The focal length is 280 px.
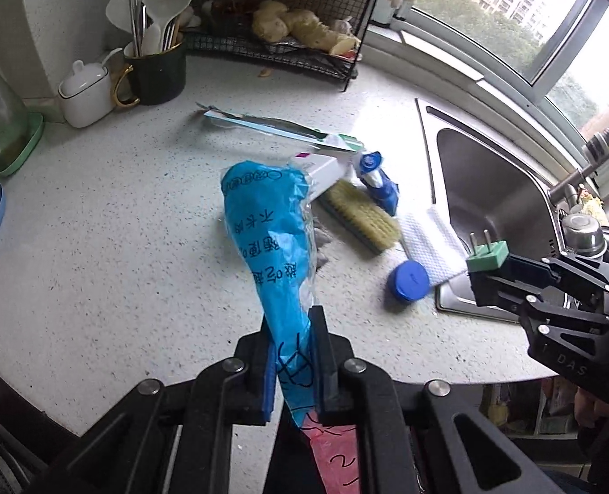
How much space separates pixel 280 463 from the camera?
19.2cm

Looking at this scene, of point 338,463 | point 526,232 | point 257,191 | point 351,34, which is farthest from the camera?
point 526,232

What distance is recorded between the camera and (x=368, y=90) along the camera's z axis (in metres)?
0.421

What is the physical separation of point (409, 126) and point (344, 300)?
32.3 cm

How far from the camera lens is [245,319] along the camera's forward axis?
0.769 feet

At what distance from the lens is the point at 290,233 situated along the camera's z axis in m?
0.092

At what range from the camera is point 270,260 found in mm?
89

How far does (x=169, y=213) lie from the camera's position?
255 mm

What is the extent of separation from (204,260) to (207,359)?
0.092 m

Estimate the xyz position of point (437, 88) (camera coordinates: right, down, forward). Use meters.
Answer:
(0.296, -0.344, 0.476)

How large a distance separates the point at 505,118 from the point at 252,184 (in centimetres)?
71.2

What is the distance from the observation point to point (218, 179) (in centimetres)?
28.3

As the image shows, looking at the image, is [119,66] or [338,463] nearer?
[338,463]

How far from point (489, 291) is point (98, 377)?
0.324m

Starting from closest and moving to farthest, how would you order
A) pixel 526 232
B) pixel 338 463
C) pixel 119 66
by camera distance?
pixel 338 463 → pixel 119 66 → pixel 526 232

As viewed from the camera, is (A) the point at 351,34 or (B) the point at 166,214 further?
(A) the point at 351,34

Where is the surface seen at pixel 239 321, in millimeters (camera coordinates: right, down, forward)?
(-58, 67, 232)

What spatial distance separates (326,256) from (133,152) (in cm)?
26.1

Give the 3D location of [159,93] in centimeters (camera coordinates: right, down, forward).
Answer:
(-19.5, -21.0, 29.2)

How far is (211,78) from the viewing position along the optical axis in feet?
1.147

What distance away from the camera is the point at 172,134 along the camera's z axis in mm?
292

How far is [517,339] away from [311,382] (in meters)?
0.381

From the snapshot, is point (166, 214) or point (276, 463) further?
point (166, 214)
